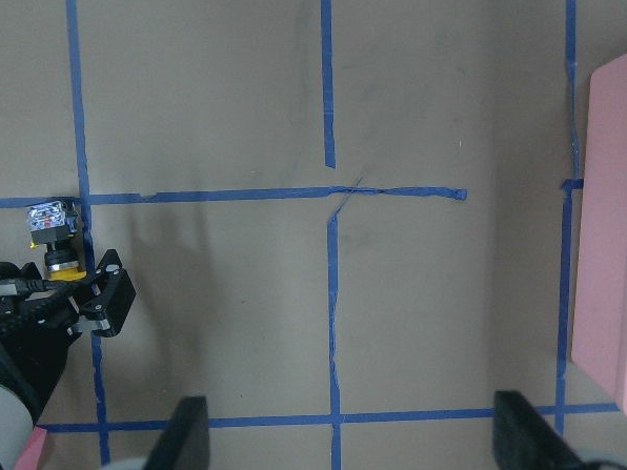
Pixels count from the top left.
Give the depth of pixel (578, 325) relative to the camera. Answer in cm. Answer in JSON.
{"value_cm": 49.6}
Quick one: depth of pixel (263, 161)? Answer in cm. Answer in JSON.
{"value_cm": 47.8}
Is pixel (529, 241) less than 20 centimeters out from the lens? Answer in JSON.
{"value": false}
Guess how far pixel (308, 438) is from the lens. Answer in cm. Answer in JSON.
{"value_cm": 51.7}
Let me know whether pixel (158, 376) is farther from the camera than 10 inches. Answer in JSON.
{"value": true}
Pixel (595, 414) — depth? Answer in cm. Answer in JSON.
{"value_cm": 52.1}
